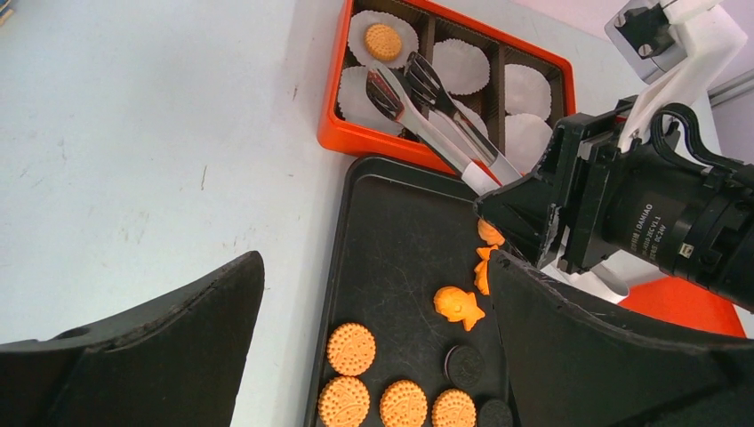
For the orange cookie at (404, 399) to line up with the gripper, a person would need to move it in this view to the left.
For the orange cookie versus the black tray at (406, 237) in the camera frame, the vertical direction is down.
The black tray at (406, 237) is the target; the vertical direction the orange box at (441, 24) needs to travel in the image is down.
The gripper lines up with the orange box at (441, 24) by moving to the right.
